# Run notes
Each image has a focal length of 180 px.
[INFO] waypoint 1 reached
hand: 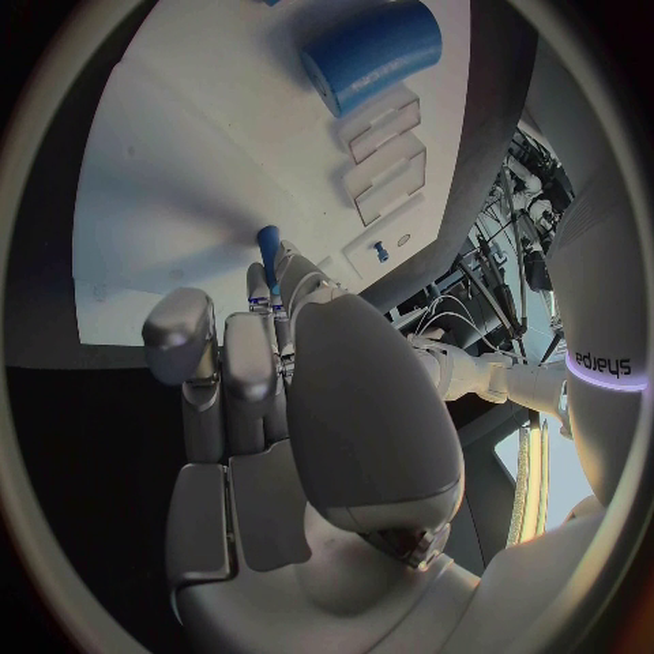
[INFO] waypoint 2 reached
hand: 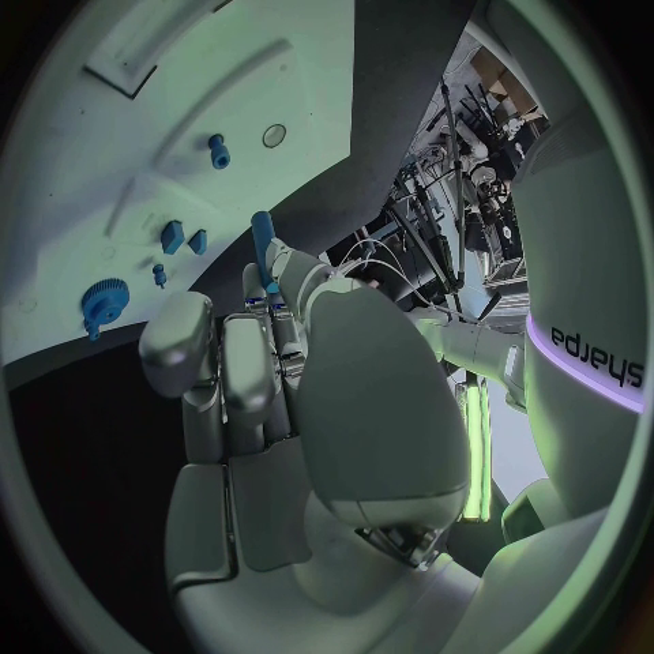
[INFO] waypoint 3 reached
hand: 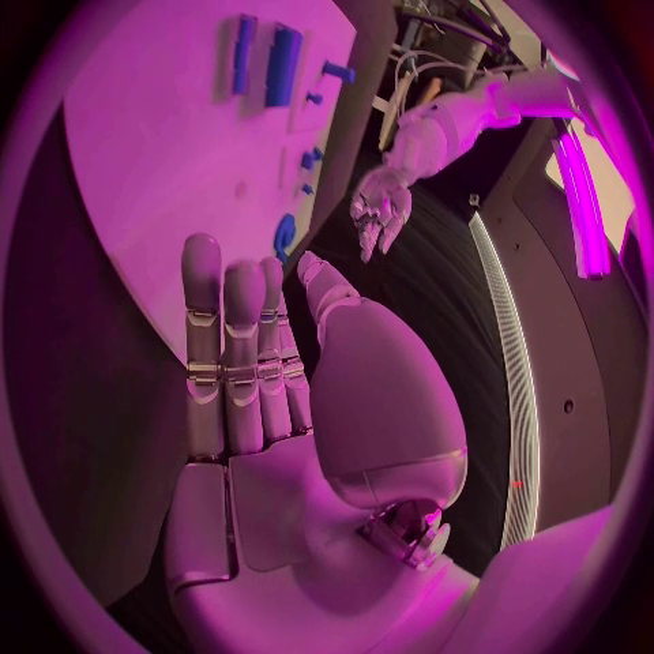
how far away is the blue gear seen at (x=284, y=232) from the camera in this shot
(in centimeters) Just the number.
30.0
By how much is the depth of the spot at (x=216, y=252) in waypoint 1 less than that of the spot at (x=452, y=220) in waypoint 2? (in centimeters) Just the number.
230.1
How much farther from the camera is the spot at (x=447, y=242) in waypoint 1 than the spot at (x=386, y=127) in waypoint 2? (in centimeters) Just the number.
17.6
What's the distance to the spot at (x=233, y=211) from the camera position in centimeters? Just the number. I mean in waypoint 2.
18.4
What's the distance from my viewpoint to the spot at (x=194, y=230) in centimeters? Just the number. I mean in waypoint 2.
16.3
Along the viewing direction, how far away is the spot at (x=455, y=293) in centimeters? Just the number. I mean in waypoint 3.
123.8
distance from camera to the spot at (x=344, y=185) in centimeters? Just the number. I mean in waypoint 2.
29.2
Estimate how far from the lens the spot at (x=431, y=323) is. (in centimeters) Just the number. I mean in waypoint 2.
43.3
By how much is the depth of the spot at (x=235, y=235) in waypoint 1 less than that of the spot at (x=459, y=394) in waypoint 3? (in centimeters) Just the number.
74.0
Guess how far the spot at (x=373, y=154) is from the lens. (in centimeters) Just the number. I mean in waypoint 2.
24.0
